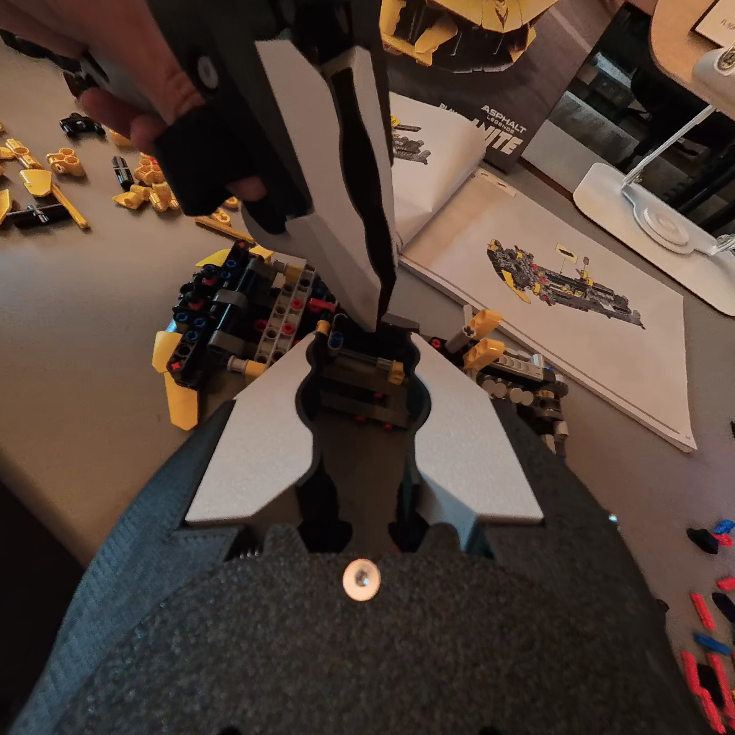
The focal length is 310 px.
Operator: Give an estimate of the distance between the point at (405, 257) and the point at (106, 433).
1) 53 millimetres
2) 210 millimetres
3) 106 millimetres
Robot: 2
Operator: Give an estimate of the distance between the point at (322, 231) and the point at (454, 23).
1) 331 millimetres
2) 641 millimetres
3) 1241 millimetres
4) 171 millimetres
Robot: 1
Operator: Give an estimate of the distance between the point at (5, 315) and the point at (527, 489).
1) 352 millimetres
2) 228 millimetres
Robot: 2
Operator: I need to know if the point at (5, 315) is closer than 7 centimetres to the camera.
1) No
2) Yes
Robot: 1
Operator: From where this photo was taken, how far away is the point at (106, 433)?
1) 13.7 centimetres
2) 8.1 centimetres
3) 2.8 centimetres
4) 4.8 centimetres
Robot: 1
